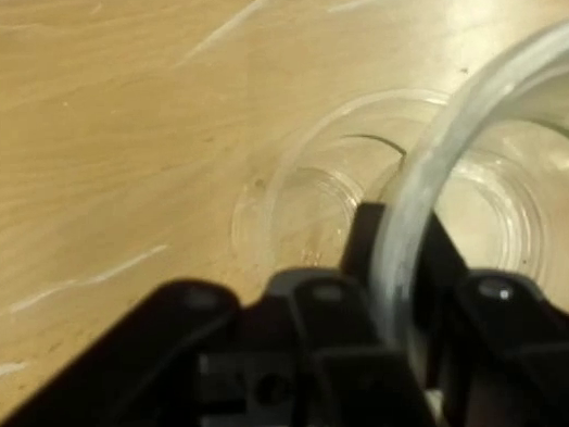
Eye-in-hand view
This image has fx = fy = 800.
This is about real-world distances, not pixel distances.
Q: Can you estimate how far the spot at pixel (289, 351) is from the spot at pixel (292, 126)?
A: 240 millimeters.
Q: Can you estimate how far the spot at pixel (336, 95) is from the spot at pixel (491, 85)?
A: 211 millimeters.
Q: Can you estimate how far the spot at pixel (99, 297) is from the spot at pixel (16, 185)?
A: 57 millimeters.
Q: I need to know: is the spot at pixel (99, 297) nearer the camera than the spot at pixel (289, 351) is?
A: No.
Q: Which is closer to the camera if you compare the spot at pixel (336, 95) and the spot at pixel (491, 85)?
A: The spot at pixel (491, 85).
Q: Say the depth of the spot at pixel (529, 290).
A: 129 millimeters.
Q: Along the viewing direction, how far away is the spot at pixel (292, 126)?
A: 351 millimeters.
